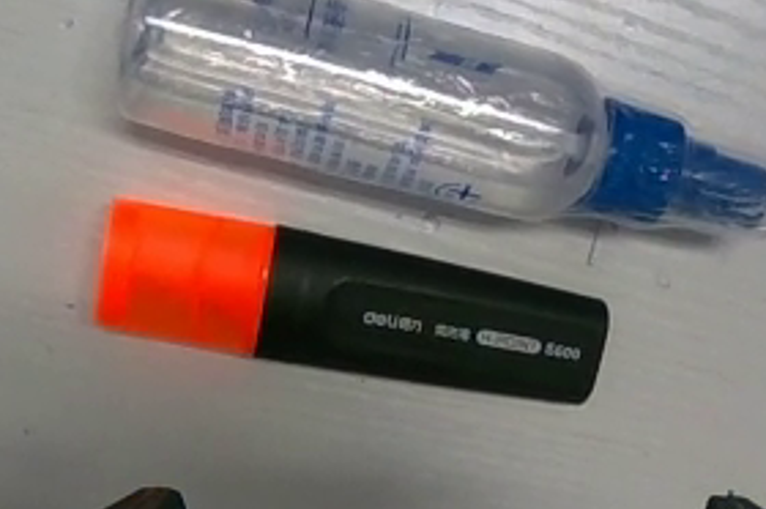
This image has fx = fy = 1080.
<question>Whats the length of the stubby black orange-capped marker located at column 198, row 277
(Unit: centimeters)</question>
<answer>10cm.</answer>
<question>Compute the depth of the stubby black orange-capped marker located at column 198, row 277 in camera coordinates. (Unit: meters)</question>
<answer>0.21m.</answer>
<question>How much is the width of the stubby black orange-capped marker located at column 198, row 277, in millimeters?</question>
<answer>26mm.</answer>
